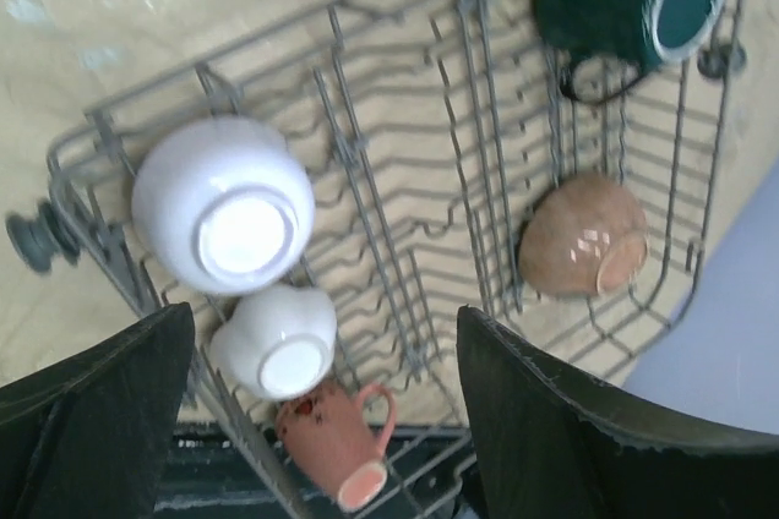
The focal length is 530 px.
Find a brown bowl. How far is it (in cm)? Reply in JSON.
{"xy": [582, 244], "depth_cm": 45.6}
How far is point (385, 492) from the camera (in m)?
0.58
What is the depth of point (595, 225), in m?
0.46
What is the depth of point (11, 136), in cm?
27.8
